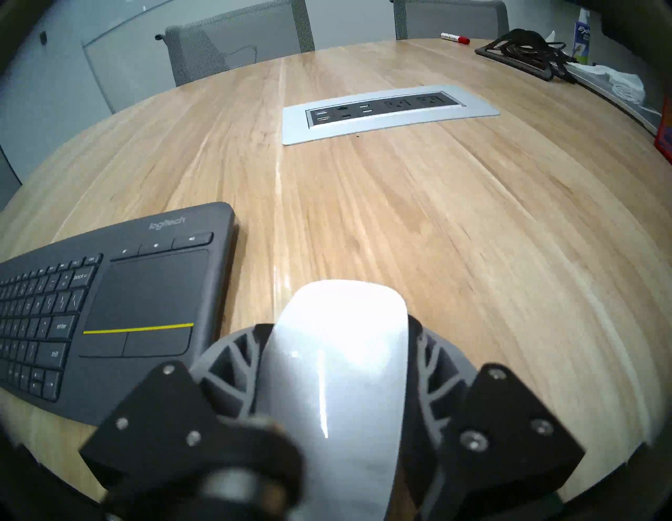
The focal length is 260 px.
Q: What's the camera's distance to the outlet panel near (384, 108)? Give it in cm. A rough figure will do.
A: 29 centimetres
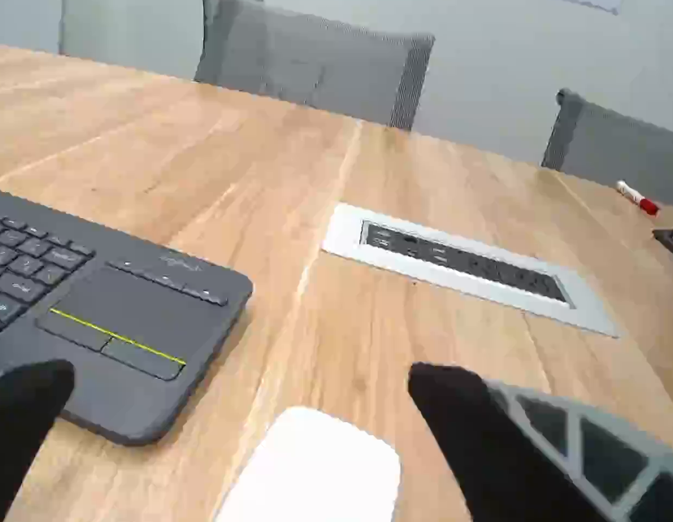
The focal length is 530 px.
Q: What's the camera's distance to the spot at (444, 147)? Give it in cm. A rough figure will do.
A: 94 centimetres
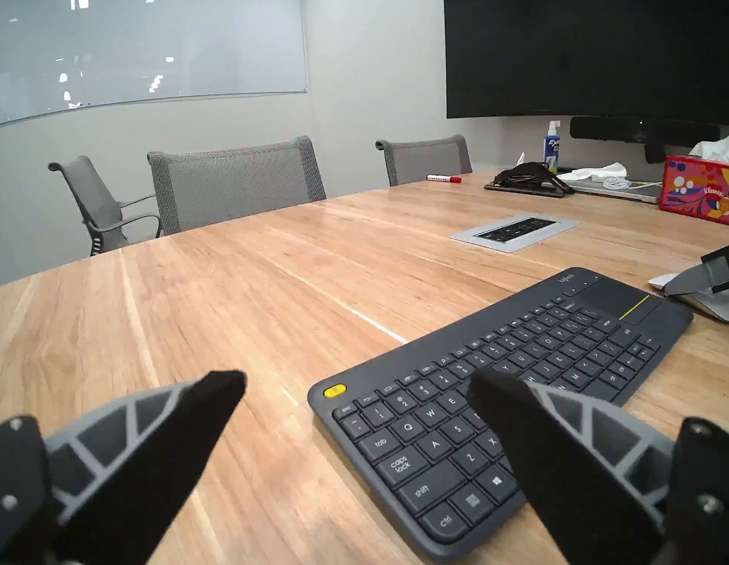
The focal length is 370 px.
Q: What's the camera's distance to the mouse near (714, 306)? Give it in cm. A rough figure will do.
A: 32 centimetres
